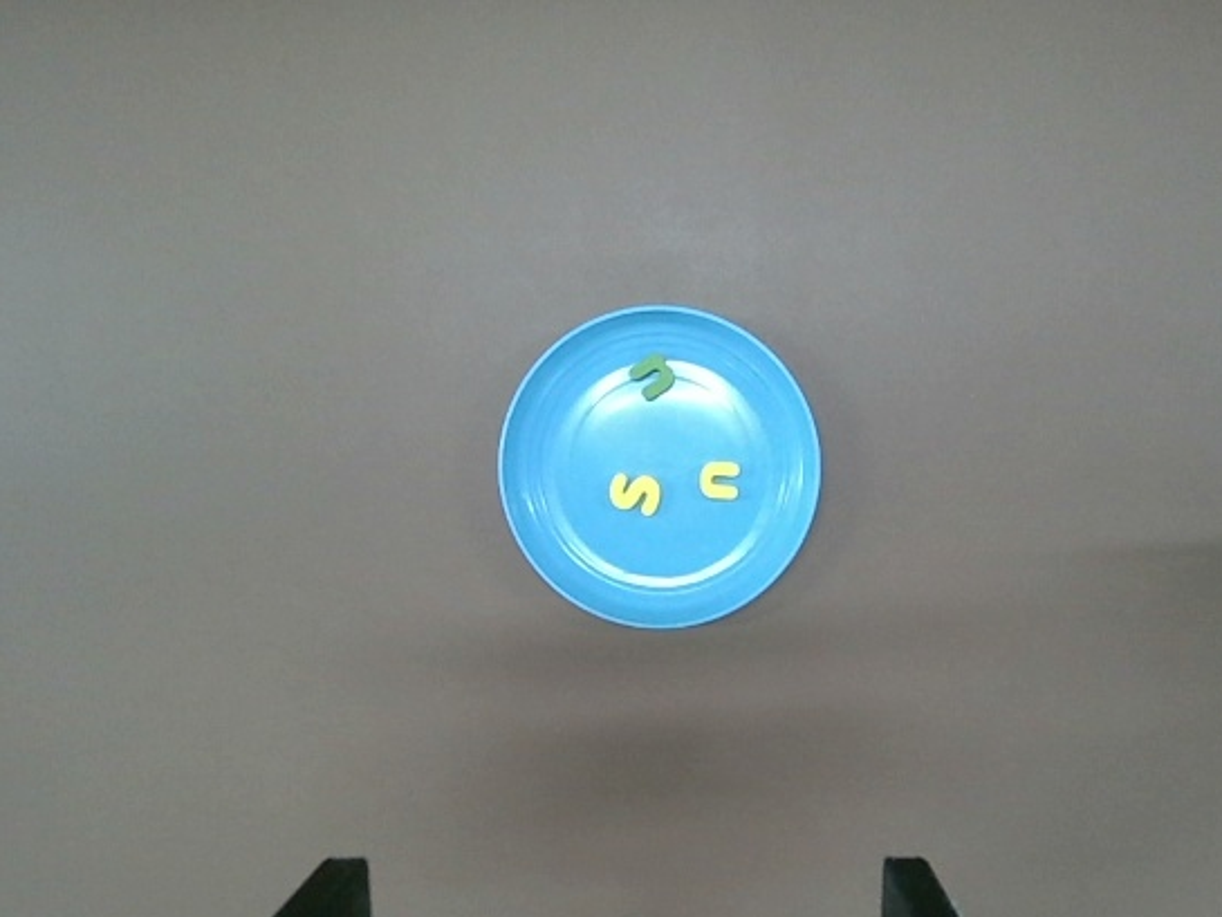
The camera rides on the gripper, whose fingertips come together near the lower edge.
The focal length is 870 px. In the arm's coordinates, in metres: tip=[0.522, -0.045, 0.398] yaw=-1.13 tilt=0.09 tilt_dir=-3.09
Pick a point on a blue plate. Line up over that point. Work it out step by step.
Blue plate: at (568, 528)
Spot straight below the gripper: (688, 542)
Gap right in the image ≈ -0.076 m
Gap up in the image ≈ 0.010 m
Image right, in the arm's axes = (cos(yaw), sin(yaw)) = (cos(-1.13), sin(-1.13)) = (0.427, -0.904)
Image up, in the arm's axes = (-sin(yaw), cos(yaw)) = (0.904, 0.427)
Move = gap right · image right + gap up · image up = -0.076 · (0.427, -0.904) + 0.010 · (0.904, 0.427) = (-0.023, 0.073) m
New position = tip + move = (0.522, -0.045) + (-0.023, 0.073) = (0.499, 0.028) m
Distance to move = √((-0.023)² + 0.073²) = 0.077 m
Lined up before moving (within 0.02 m)? 0.077 ≥ 0.02, so no
